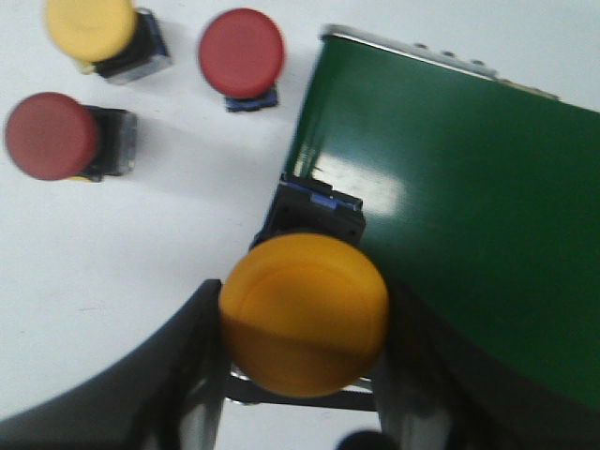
Question: does the camera sit more than 0.4 m from the surface at (x=504, y=88)
Return JSON.
Answer: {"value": false}

Question: At what distance from the camera does the surface at (x=364, y=99) appear? (Unit: meters) Return JSON.
Answer: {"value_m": 0.208}

Question: Which is the more faraway one, the surface at (x=23, y=122) or the surface at (x=155, y=122)? Return JSON.
Answer: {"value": "surface at (x=155, y=122)"}

Question: The surface at (x=504, y=88) is how far from the surface at (x=529, y=163)? (Unit: meters) Return JSON.
Answer: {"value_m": 0.036}

Question: Work out how far the surface at (x=554, y=357) is from the camera's viewpoint. (Unit: meters) Return JSON.
Answer: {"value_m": 0.224}

Question: In this picture, how far from the camera is the surface at (x=529, y=163)? (Unit: meters) Return JSON.
Answer: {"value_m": 0.214}

